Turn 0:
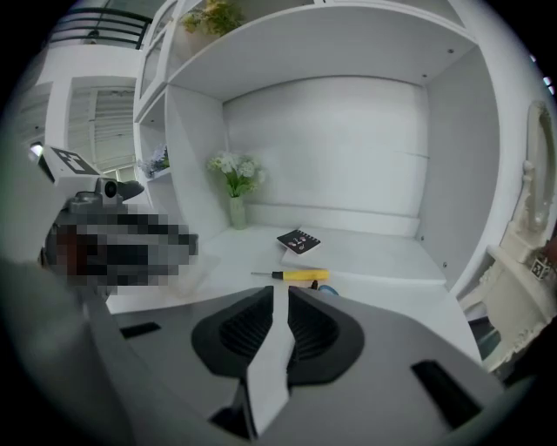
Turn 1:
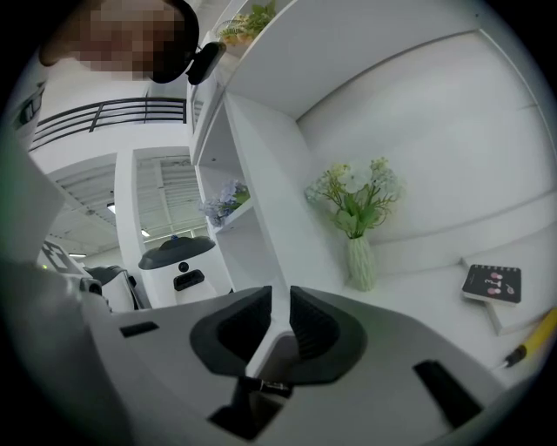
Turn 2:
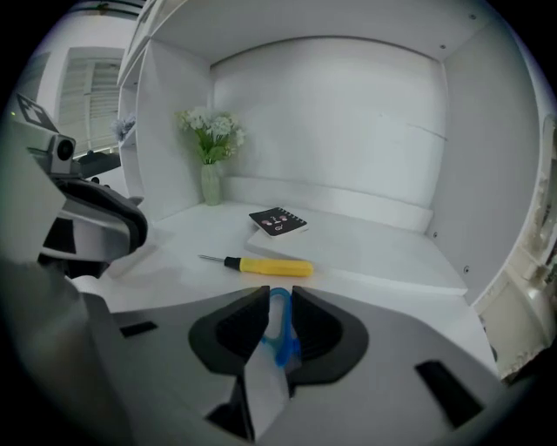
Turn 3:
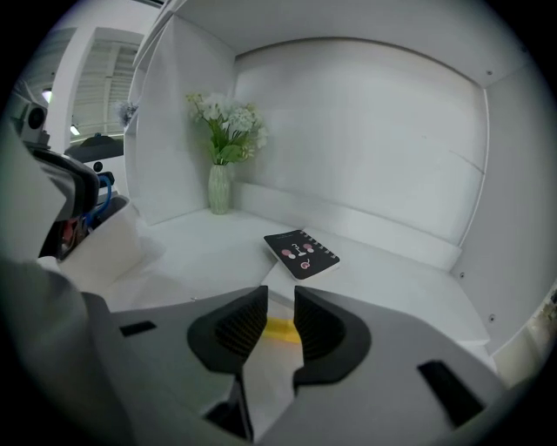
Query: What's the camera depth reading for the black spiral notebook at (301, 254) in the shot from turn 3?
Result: 0.184 m
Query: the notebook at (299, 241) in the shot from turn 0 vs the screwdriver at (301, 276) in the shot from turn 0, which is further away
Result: the notebook
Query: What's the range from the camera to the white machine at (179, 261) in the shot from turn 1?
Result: 0.590 m
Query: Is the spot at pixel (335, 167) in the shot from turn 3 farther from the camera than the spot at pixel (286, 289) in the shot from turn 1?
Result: yes
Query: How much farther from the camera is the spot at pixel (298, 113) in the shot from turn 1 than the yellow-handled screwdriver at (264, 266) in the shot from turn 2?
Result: 0.172 m
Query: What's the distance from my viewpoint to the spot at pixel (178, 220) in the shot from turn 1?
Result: 3.405 m
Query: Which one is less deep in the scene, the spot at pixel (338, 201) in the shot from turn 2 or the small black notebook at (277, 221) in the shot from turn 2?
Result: the small black notebook at (277, 221) in the shot from turn 2
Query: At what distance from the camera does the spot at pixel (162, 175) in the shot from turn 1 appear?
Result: 1.830 m
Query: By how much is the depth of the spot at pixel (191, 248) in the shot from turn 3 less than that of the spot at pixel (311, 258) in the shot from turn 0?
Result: 0.102 m
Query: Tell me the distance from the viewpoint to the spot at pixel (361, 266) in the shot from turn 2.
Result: 0.160 m
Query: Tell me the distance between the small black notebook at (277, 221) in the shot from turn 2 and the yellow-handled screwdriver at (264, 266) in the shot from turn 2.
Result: 0.111 m
